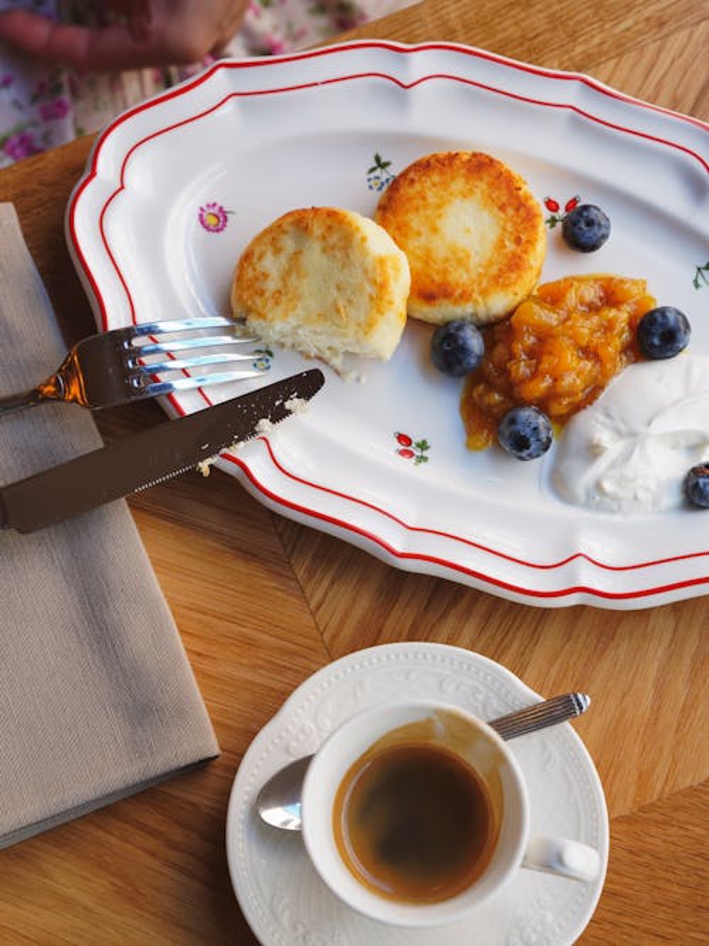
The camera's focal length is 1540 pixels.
Question: How wide must the gripper open to fit around the fork tines? Use inches. Answer in a sentence.
Answer: That'd be about 1.1 inches.

Question: What's the distance between the fork tines near 187,353 and the black coffee near 414,823? Use inches. Tell me briefly.
Answer: approx 8.1 inches

Question: How far from the camera would you say the black coffee is? Use inches. Tell me briefly.
Answer: 21.5 inches from the camera.

